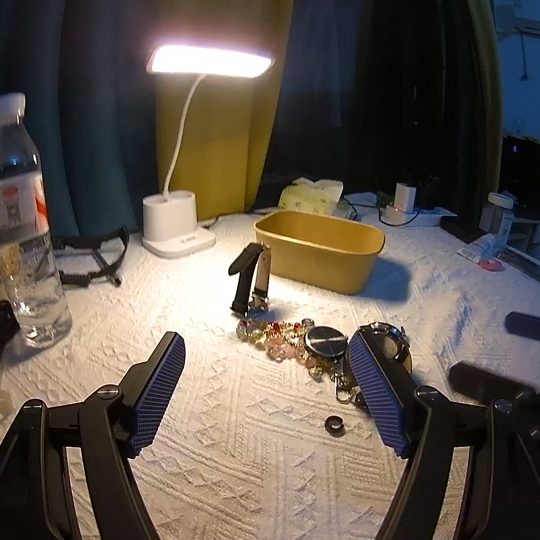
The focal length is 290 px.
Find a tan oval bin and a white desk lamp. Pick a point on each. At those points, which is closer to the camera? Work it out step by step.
Tan oval bin: at (326, 251), depth ≈ 31.1 cm
White desk lamp: at (174, 233), depth ≈ 42.7 cm
Compare the depths: 31.1 < 42.7
Answer: tan oval bin
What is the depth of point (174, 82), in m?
0.39
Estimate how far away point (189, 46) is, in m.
0.21
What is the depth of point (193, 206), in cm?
44.9
